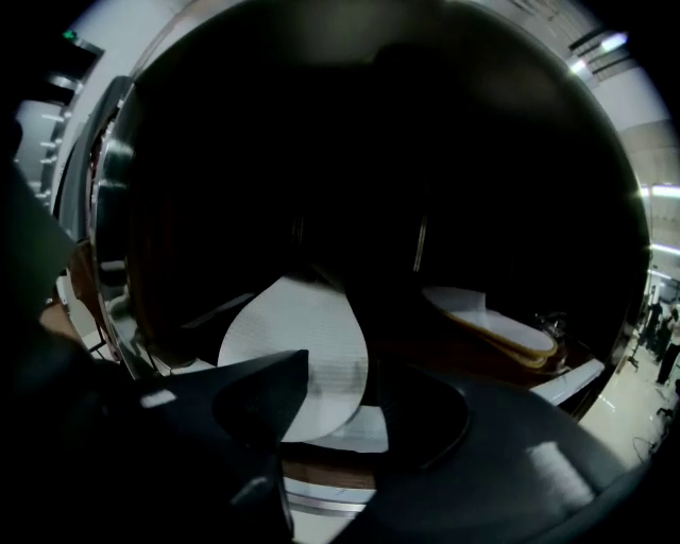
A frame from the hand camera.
- From the camera, how far is the spot at (421, 250) in inches? No need to be exact.
- 17 inches
